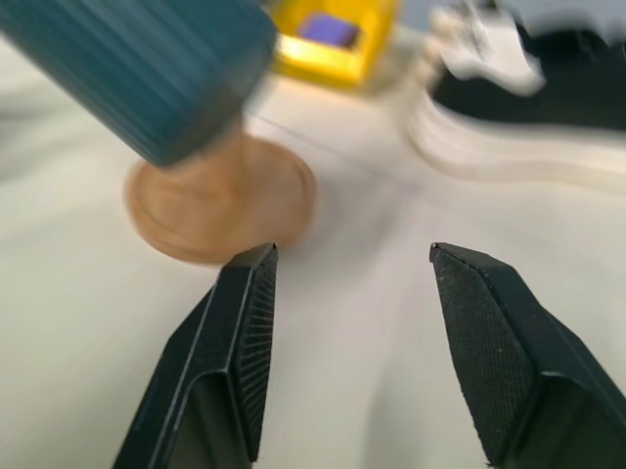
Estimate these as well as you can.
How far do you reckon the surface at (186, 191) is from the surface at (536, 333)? I get 9.1 in.
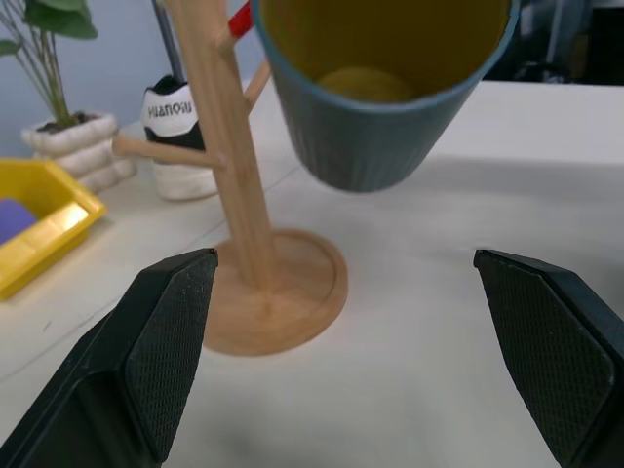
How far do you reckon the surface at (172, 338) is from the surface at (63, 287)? I get 13.2 in.
